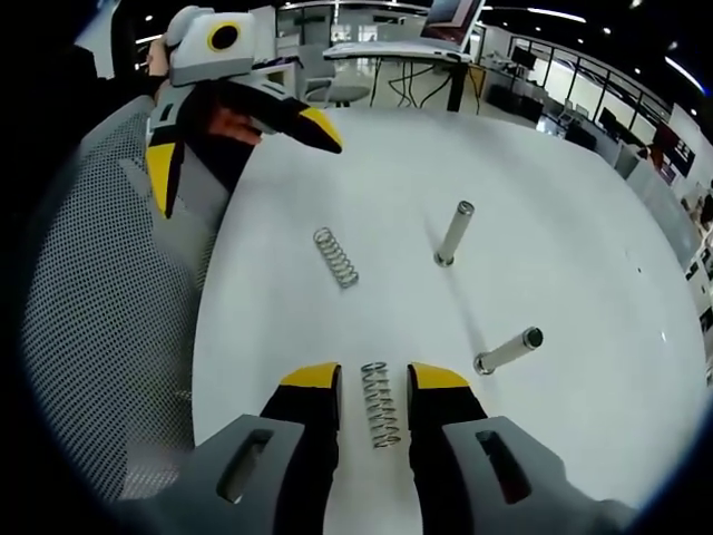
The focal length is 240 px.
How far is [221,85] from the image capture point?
0.14 m

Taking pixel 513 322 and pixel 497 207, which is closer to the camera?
pixel 513 322

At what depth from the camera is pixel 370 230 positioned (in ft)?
0.67

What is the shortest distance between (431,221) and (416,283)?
7.2cm

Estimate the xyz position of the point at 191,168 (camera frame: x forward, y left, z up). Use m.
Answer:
(0.186, 0.186, 0.099)

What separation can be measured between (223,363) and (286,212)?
14.7 centimetres

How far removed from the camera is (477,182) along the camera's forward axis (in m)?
0.26

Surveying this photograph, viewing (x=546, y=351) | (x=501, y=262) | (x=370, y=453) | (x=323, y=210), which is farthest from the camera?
(x=323, y=210)

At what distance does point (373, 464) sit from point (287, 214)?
0.21m

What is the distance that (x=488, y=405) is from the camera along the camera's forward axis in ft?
0.38

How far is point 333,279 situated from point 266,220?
95mm

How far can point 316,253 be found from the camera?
0.610 ft

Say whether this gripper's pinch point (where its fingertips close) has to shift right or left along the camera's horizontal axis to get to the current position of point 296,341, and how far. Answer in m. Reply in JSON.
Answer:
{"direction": "left", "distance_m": 0.049}

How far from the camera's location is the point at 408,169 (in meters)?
0.27

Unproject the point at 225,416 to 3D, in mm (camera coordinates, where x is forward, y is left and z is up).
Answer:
(106, 89, -98)

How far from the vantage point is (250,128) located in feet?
0.69

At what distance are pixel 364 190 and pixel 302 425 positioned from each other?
219 mm

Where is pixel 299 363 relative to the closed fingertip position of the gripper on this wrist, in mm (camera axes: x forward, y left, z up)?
(8, 46, -2)

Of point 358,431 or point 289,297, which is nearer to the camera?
point 358,431

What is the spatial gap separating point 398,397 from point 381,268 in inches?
3.73

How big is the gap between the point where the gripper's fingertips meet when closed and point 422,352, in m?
0.04

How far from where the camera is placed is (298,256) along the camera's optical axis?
0.602 feet

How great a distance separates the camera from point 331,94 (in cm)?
161.1

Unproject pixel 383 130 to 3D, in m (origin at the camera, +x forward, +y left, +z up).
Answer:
(0.342, -0.028, 0.213)

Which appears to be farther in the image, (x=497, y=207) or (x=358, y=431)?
(x=497, y=207)

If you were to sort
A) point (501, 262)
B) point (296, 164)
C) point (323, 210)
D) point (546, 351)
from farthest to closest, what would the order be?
point (296, 164), point (323, 210), point (501, 262), point (546, 351)

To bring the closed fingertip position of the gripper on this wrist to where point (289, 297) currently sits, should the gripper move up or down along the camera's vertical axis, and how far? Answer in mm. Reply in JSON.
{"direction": "up", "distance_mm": 37}
